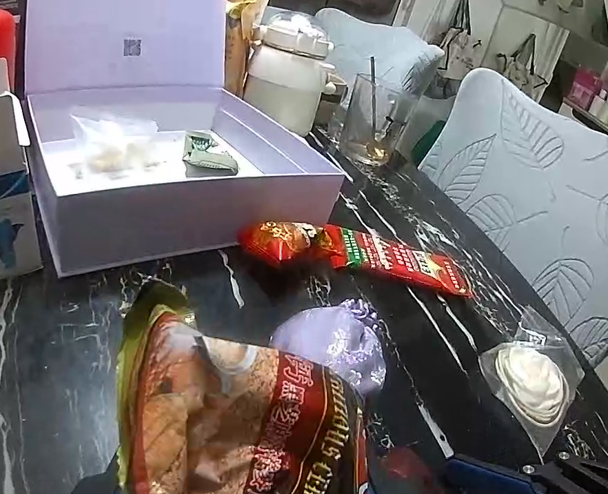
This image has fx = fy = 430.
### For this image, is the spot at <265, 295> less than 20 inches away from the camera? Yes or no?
Yes.

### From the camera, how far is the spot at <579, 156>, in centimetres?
50.5 centimetres.

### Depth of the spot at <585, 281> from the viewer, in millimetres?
440 millimetres.

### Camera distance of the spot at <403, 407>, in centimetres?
23.8 centimetres.

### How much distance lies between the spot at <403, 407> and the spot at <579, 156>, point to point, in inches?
19.3 inches.

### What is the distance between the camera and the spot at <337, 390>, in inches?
3.7 inches.

